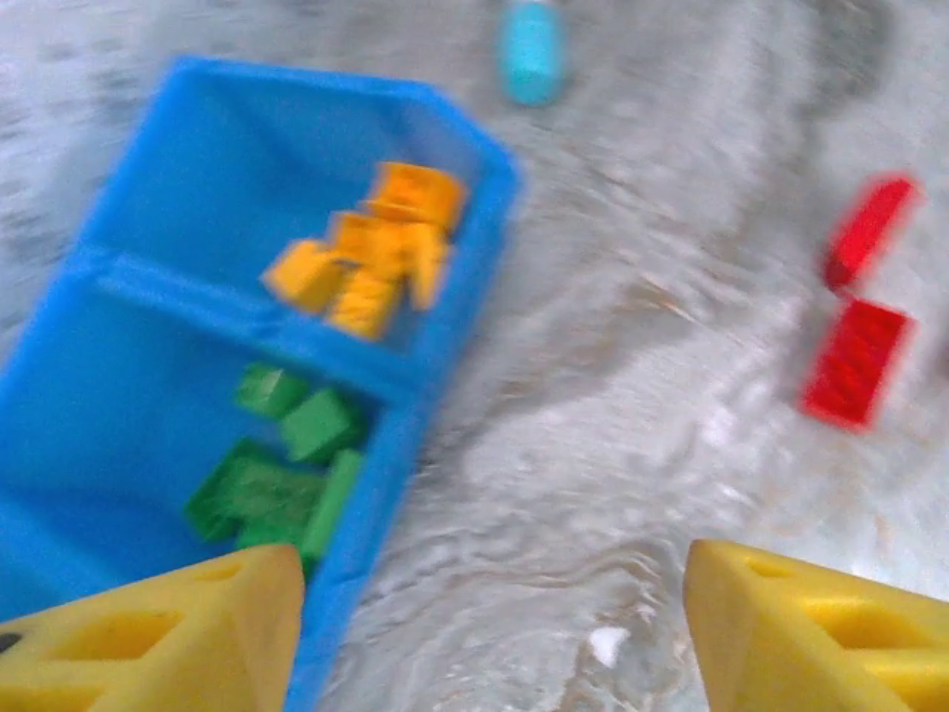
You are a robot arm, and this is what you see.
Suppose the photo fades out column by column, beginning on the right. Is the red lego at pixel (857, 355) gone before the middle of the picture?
Yes.
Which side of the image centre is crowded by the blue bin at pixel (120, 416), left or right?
Left.
